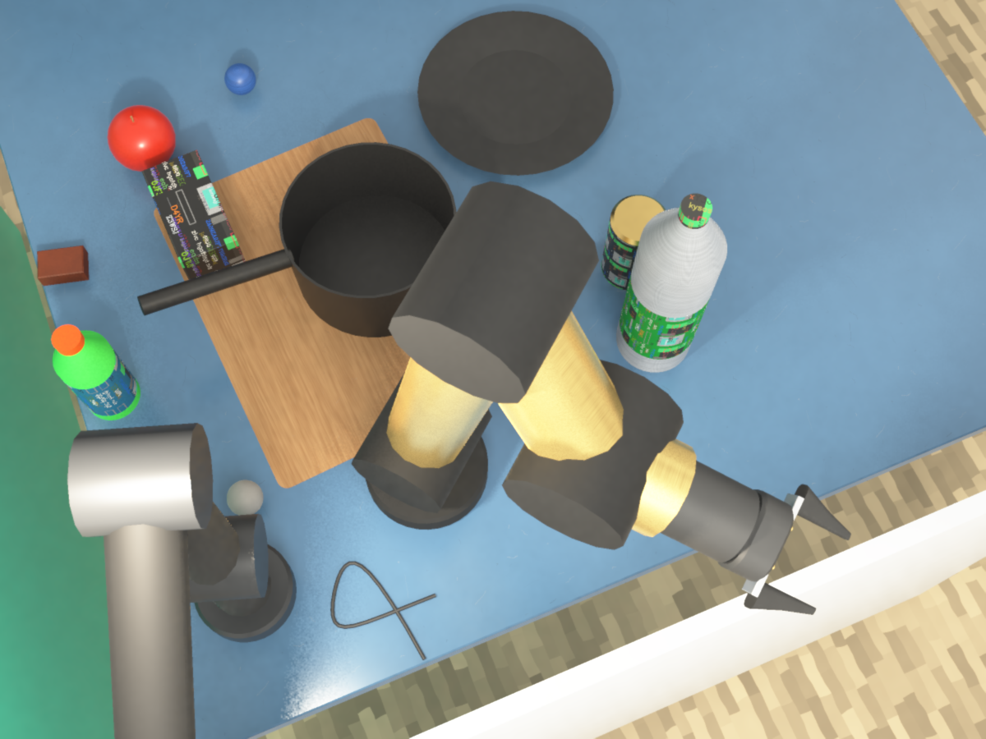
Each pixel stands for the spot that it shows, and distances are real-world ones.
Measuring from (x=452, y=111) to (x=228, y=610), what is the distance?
0.686 meters

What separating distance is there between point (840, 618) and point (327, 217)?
3.340 ft

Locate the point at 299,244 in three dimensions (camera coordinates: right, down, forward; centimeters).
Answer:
(-23.4, -15.1, 142.9)

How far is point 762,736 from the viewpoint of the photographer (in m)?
2.134

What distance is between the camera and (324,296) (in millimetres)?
1318

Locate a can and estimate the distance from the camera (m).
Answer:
[626,236], 1.318 m

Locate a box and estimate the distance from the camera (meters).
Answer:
(193, 215), 1.378 meters

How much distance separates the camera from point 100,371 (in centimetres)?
125.6

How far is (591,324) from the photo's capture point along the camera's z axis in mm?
1411

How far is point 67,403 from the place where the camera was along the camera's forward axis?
2319 millimetres

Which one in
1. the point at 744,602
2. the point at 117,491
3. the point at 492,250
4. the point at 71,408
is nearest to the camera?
the point at 492,250

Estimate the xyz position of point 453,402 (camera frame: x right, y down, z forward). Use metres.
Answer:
(-0.032, 0.027, 0.948)

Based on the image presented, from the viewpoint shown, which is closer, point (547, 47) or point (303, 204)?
point (303, 204)

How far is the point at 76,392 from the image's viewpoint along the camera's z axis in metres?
1.283

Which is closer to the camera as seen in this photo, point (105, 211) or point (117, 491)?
point (117, 491)

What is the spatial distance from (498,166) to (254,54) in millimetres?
366

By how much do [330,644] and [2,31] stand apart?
3.049 feet

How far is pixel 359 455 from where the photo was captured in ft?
3.941

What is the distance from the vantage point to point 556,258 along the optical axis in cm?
78.7
